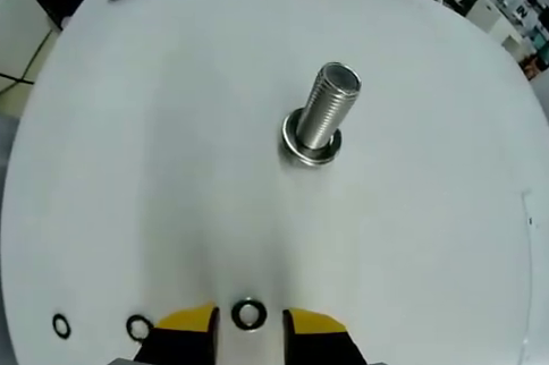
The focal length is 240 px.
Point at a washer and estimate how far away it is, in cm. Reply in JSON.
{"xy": [248, 313], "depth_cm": 12.4}
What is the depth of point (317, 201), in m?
0.138
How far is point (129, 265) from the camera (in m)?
0.129
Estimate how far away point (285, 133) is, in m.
0.130
